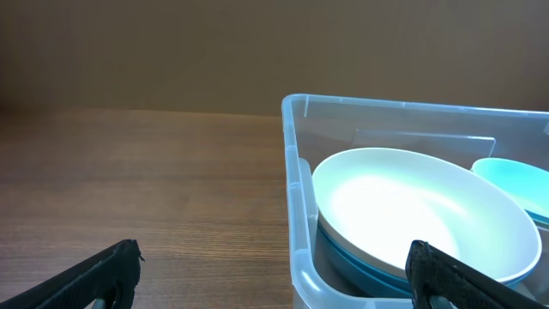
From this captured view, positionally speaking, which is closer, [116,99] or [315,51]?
[315,51]

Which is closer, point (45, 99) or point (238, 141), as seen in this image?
point (238, 141)

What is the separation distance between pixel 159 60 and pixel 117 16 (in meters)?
0.098

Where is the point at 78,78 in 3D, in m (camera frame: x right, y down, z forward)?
(-0.398, -0.155, 0.556)

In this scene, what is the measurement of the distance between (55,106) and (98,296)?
0.671 metres

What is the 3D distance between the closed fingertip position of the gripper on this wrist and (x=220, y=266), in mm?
210

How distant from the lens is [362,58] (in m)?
0.556

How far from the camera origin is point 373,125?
35.6 centimetres

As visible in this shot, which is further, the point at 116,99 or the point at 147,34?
the point at 116,99

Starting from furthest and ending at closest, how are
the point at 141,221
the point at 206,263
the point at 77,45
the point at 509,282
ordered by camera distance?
the point at 77,45, the point at 141,221, the point at 206,263, the point at 509,282

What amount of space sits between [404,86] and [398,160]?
0.995 feet

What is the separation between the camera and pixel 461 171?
0.322 meters

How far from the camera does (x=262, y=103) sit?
600mm

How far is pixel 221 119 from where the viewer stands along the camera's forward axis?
0.579 meters

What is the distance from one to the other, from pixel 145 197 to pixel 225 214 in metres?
0.109

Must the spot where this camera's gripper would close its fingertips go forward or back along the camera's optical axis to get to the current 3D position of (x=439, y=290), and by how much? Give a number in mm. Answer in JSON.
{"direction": "back", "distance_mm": 18}

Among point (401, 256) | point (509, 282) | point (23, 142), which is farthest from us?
point (23, 142)

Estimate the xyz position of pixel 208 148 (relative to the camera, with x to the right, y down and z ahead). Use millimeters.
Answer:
(-117, -12, 480)

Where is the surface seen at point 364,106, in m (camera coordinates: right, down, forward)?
(0.110, -0.061, 0.344)

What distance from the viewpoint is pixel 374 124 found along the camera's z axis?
1.167 ft

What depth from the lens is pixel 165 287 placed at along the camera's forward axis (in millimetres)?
258

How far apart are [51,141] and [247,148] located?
0.330 metres

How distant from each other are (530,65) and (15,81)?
105.9 centimetres

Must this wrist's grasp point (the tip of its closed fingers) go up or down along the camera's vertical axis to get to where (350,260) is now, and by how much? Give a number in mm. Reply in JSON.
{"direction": "down", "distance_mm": 55}

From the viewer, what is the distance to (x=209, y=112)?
605mm

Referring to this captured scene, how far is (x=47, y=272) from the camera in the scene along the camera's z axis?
0.861 ft

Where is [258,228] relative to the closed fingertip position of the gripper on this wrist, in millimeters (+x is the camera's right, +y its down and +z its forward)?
(-19, 53, 234)
